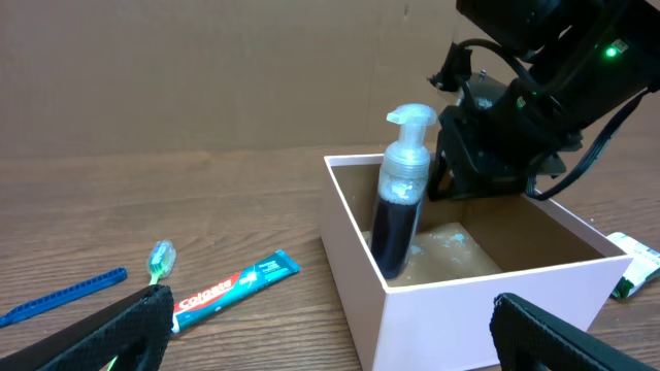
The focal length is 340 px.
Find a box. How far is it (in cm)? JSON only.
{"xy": [418, 323], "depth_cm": 21.5}
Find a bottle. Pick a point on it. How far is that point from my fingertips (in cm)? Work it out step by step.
Where the fingertips would meet: pixel (327, 305), depth ≈ 9.5 cm
Bottle: pixel (406, 160), depth ≈ 28.5 cm
Ahead = object depth - fingertip depth = 28.5 - 9.5 = 19.0 cm
Right of the fingertips ≈ 6.6 cm
Down from the fingertips ≈ -5.6 cm
Straight-line distance = √(ahead² + right² + down²) = √(19.0² + 6.6² + (-5.6)²) = 20.9 cm
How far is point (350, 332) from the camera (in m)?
0.283
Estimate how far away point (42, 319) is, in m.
0.280
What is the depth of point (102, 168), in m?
0.517
